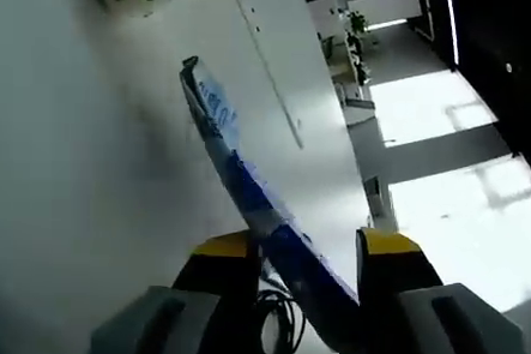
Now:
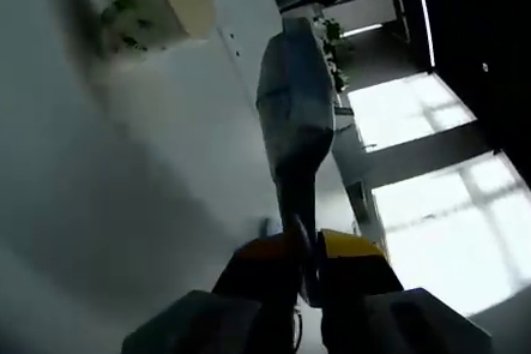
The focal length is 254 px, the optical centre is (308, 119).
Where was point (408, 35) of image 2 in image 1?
[432, 32]
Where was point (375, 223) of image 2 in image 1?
[390, 219]
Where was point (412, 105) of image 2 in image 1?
[434, 102]
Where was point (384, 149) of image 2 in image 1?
[403, 145]
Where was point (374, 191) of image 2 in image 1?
[391, 187]
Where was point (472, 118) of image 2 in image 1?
[493, 119]
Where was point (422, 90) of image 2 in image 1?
[444, 88]
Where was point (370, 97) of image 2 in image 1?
[393, 92]
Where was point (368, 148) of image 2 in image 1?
[387, 143]
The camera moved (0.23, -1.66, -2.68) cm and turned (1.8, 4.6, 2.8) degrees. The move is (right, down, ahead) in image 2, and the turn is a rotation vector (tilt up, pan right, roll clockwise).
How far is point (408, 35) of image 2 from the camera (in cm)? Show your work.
Match in image 1: (432, 32)
Lens distortion: too large to triangulate
Depth ≈ 526.5 cm
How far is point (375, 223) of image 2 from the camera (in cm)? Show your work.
Match in image 1: (390, 219)
Lens distortion: too large to triangulate
Depth ≈ 242.2 cm
